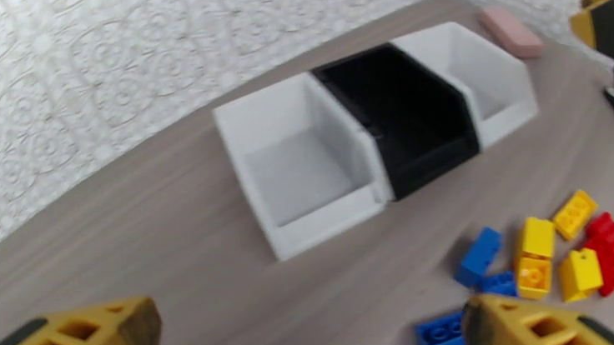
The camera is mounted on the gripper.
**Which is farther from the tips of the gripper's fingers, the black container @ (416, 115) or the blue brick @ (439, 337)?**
the black container

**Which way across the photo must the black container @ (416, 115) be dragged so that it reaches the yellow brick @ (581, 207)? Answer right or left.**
right

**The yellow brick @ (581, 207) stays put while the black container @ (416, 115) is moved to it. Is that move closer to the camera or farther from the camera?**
closer

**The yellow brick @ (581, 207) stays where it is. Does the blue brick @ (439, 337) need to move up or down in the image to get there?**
up

